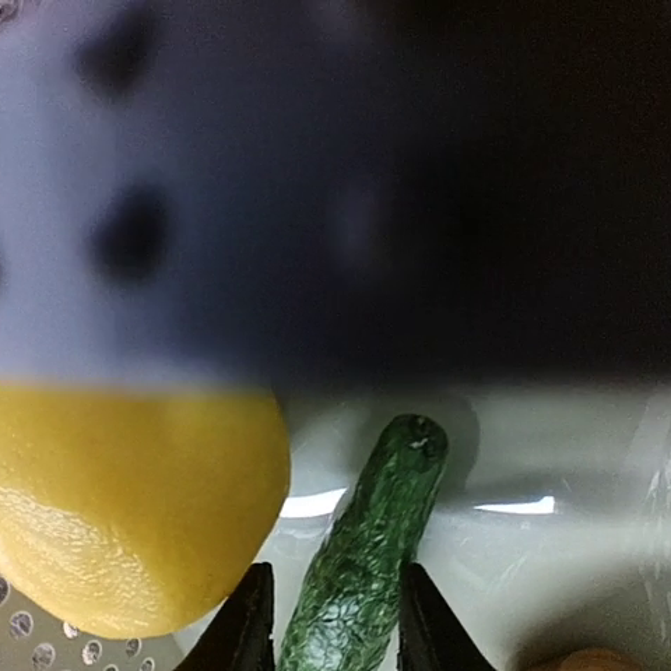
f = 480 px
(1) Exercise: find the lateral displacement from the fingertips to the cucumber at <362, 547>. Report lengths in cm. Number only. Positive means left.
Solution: -0.5
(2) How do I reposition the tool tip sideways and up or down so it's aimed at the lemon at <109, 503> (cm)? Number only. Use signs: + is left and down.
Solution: [+3.8, -3.2]
